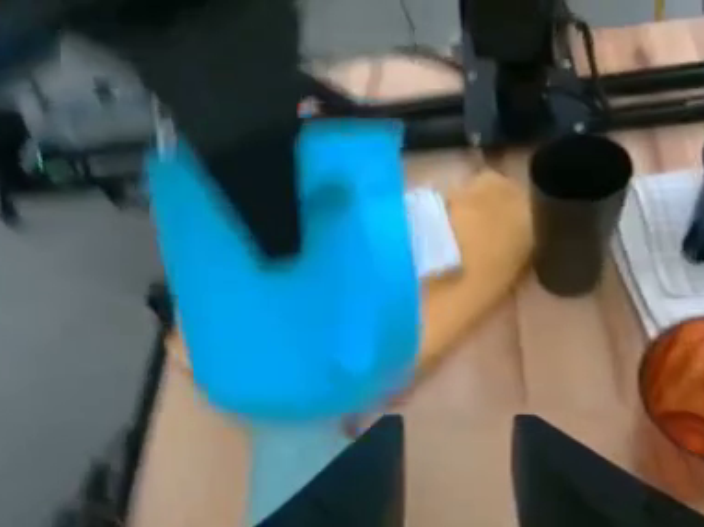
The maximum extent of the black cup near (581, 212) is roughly 134 mm.
